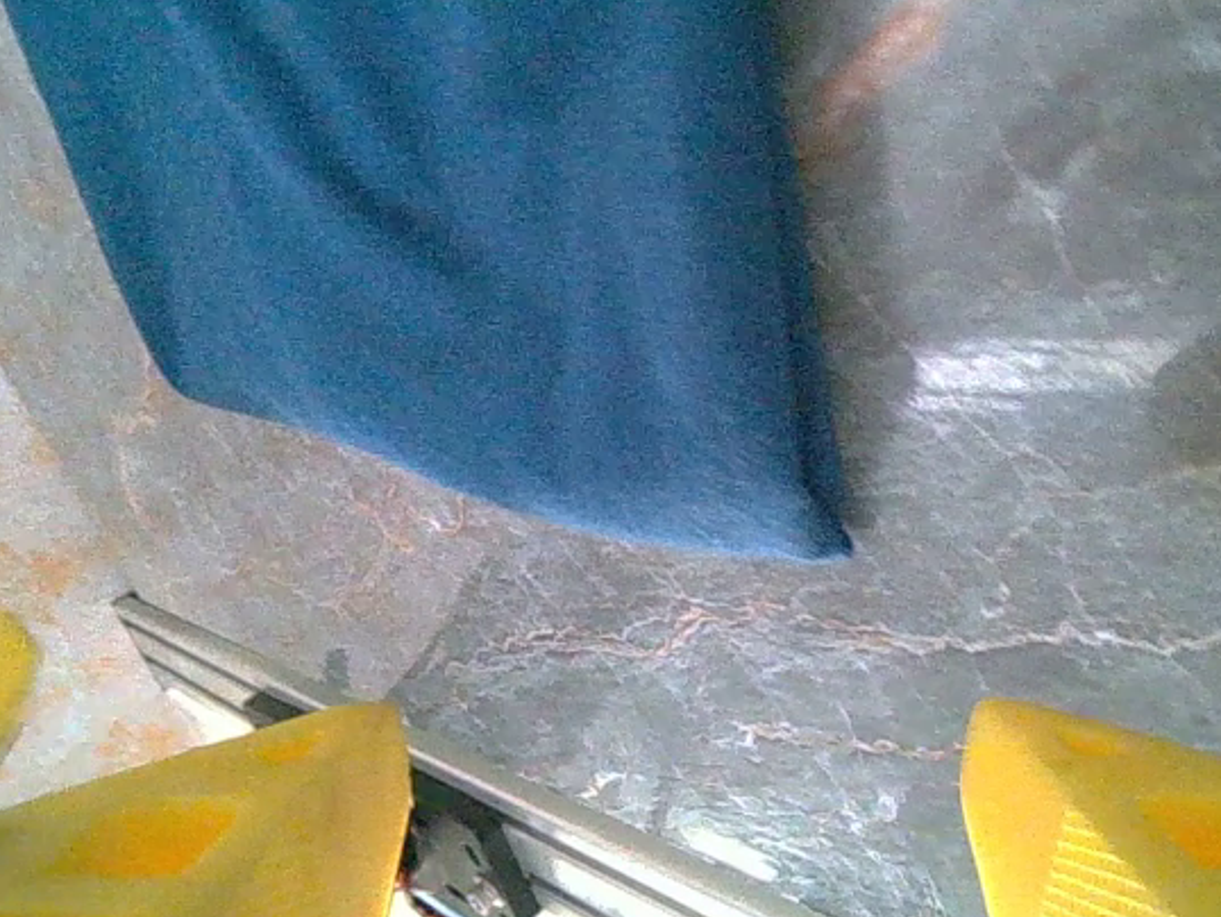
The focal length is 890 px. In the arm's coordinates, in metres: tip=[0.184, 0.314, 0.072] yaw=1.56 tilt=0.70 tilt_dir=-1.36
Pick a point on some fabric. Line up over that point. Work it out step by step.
Fabric: pixel (427, 141)
Going straight down, the gripper lands at: (926, 485)
Offset right in the picture ~ -0.092 m
Offset up in the picture ~ 0.035 m
Picture right, in the arm's axes = (cos(yaw), sin(yaw)) = (cos(1.56), sin(1.56)) = (0.011, 1.000)
Picture up, in the arm's axes = (-sin(yaw), cos(yaw)) = (-1.000, 0.011)
Move = offset right * picture right + offset up * picture up = -0.092 * (0.011, 1.000) + 0.035 * (-1.000, 0.011) = (-0.036, -0.092) m
Goal = tip + move = (0.184, 0.314) + (-0.036, -0.092) = (0.148, 0.222) m
Length of the move = sqrt((-0.036)**2 + (-0.092)**2) = 0.099 m
Already lined up (within 0.02 m)? 0.099 >= 0.02, so no
